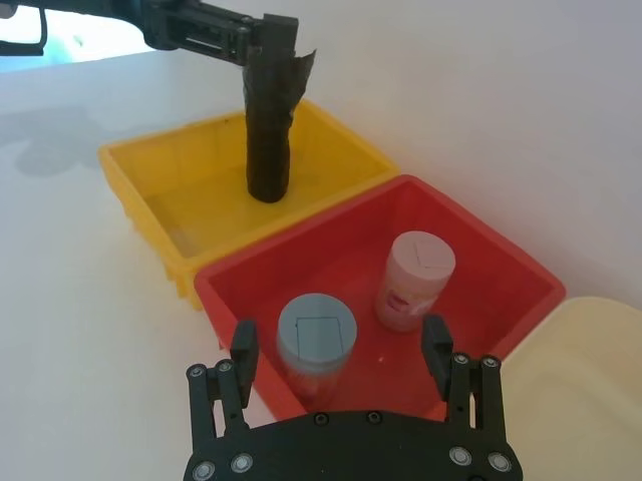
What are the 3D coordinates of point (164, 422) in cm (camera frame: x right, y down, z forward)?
(-11.1, 13.1, 28.3)

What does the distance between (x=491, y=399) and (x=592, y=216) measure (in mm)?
267

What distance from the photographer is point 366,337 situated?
34.2 cm

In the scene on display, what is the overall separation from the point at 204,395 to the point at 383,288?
0.209m

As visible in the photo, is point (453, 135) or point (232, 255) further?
point (453, 135)

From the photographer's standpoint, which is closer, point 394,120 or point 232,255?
point 232,255

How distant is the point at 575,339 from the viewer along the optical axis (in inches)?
12.71

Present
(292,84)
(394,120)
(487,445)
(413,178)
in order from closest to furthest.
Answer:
(487,445)
(292,84)
(413,178)
(394,120)

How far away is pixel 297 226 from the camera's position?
32.9 cm

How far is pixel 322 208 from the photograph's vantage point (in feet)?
1.139

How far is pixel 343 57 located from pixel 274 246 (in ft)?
0.964

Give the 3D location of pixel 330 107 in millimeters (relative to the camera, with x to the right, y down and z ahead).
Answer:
(17, -183, 541)

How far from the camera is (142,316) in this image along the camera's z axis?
0.337 metres

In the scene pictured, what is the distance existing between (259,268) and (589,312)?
10.24 inches

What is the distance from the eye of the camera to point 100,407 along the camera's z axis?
0.288 meters

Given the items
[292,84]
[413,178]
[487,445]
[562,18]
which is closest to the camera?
[487,445]

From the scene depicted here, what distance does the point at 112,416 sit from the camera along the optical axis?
0.932 ft

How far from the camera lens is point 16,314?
33.5 cm

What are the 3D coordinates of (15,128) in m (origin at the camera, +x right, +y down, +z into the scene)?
(-0.390, -0.145, 0.505)

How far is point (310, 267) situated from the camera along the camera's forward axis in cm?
36.5

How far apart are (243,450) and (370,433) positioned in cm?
3.4

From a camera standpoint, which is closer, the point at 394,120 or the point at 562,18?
the point at 562,18

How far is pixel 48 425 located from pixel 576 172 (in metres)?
0.445
